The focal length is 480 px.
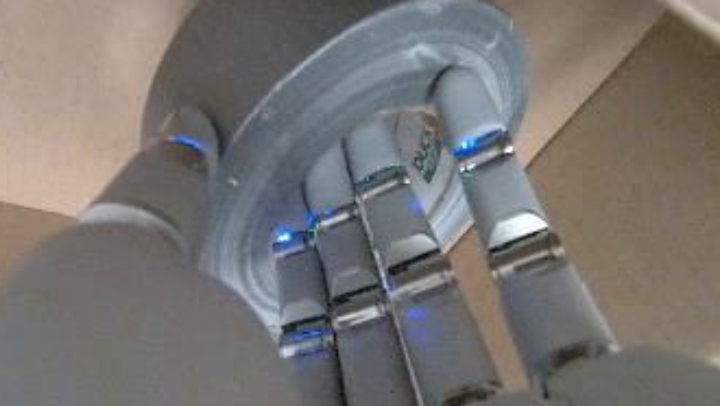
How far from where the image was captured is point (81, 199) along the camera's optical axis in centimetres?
23.9

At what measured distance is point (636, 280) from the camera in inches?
8.69

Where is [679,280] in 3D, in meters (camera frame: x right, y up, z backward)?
(0.119, -0.030, -0.208)

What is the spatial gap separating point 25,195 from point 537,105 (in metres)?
0.259

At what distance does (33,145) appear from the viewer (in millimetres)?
214

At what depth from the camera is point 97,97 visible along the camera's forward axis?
0.208m

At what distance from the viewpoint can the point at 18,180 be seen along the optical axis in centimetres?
22.2

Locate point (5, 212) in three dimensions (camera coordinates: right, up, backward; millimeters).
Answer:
(-182, -3, -224)

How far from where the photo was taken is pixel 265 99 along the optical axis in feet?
0.390

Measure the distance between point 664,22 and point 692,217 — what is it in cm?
8.1

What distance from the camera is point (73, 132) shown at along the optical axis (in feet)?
0.707

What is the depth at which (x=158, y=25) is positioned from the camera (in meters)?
0.197

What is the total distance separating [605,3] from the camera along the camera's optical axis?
0.783 feet

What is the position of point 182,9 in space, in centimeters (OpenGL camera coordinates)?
(-7.1, 6.9, -19.6)

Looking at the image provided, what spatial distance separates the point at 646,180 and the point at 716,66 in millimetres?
42
